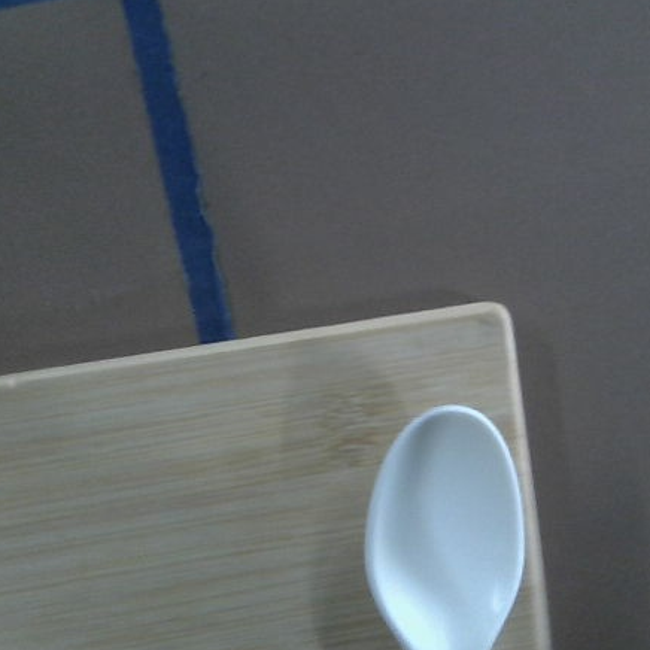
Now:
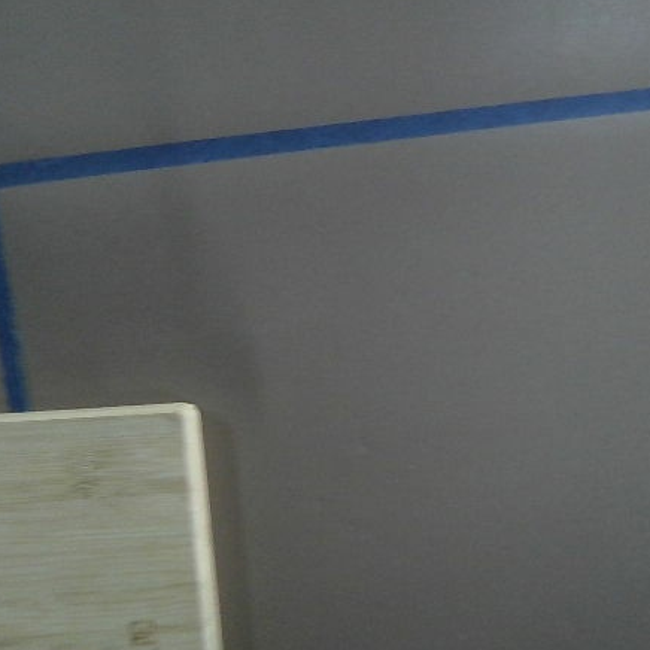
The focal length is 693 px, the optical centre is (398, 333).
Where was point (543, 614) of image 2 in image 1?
out of view
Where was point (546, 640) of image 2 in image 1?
out of view
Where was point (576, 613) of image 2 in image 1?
out of view
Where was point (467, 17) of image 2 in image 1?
out of view
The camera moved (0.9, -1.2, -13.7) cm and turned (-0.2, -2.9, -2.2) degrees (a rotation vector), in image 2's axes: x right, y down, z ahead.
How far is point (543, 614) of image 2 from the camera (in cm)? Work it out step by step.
Match in image 1: out of view, so can't triangulate
Estimated depth ≈ 32.5 cm
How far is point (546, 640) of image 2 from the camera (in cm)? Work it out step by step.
Match in image 1: out of view, so can't triangulate
Estimated depth ≈ 32.6 cm
